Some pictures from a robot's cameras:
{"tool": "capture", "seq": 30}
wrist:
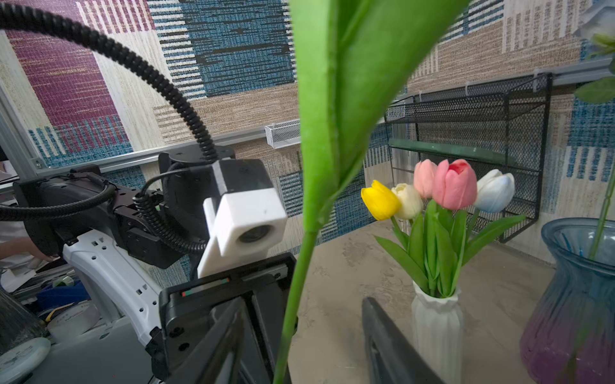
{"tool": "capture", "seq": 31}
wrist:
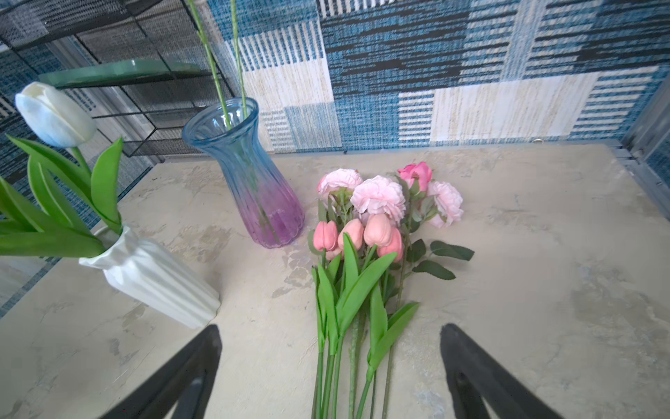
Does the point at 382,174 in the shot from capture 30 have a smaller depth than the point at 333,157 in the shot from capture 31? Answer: No.
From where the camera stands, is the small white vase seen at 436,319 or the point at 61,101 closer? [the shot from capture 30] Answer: The small white vase seen at 436,319.
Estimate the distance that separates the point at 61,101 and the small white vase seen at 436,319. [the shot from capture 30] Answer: Approximately 82.7 cm.
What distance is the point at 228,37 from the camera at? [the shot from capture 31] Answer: Approximately 49.7 cm.
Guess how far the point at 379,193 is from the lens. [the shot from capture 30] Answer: Approximately 24.8 cm.
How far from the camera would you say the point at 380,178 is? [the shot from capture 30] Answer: Approximately 84.9 cm.
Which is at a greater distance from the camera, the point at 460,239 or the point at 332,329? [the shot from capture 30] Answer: The point at 332,329.
